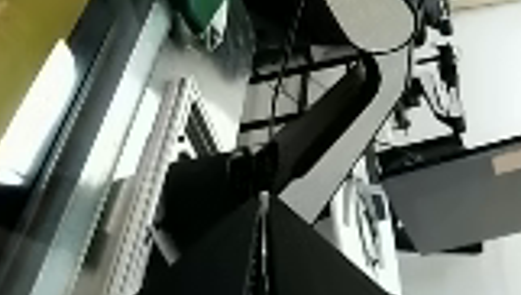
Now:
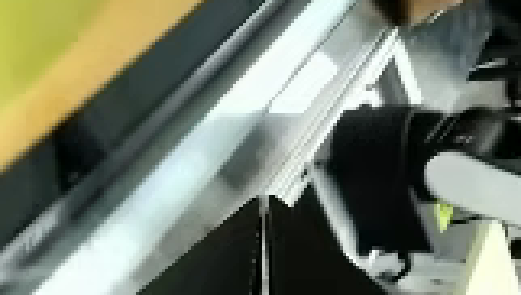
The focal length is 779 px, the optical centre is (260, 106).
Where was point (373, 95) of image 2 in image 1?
[186, 144]
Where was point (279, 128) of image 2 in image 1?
[120, 200]
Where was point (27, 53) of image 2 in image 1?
out of view
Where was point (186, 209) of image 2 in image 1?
out of view
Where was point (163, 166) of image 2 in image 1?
[42, 275]
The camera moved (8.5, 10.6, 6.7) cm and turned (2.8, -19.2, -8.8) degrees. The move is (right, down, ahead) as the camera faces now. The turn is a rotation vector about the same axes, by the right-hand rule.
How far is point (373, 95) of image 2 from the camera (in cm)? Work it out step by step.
Match in image 1: (186, 144)
Lens distortion: small
Without the rotation = (186, 144) rotated by (-2.8, 19.2, 8.8) degrees = (442, 192)
Disparity in y = 192 - 95 = 97 px
Pixels from centre = 192 - 106 = 86 px
Depth = (focal length * move down - pixels from centre * move ahead) / disparity = (779 * 10.6 - 86 * 6.7) / 97 = (8257.4 - 576.2) / 97 = 7681.2 / 97 = 79.2 cm
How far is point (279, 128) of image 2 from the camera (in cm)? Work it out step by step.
Match in image 1: (120, 200)
Lens distortion: small
Without the rotation = (120, 200) rotated by (-2.8, 19.2, 8.8) degrees = (367, 236)
Disparity in y = 236 - 128 = 108 px
Pixels from centre = 236 - 106 = 130 px
Depth = (focal length * move down - pixels from centre * move ahead) / disparity = (779 * 10.6 - 130 * 6.7) / 108 = (8257.4 - 871) / 108 = 7386.4 / 108 = 68.4 cm
